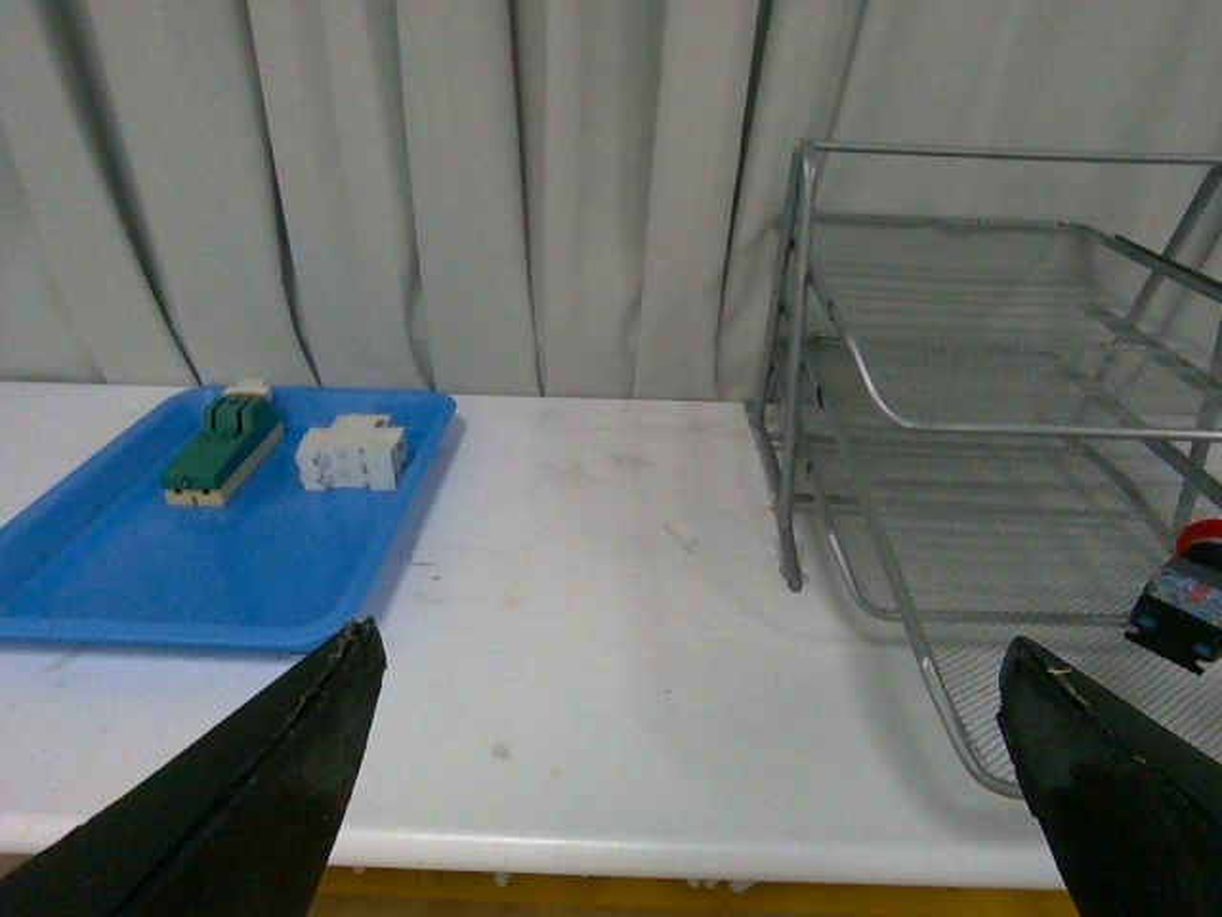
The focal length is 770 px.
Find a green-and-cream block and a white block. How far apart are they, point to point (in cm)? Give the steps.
Green-and-cream block: pixel (220, 442), depth ≈ 59.0 cm
White block: pixel (354, 453), depth ≈ 57.4 cm
Offset in the image plane ≈ 11.1 cm
Depth offset = 59.0 − 57.4 = 1.6 cm
Total distance = √(offset in the image plane² + depth offset²) = √(11.1² + 1.6²) = 11.2 cm
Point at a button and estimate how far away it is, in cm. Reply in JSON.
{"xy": [1184, 608], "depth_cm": 32.4}
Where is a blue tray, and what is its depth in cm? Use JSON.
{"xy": [117, 574], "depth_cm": 51.9}
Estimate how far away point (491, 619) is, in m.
0.48
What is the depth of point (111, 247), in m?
0.64
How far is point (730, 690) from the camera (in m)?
0.44
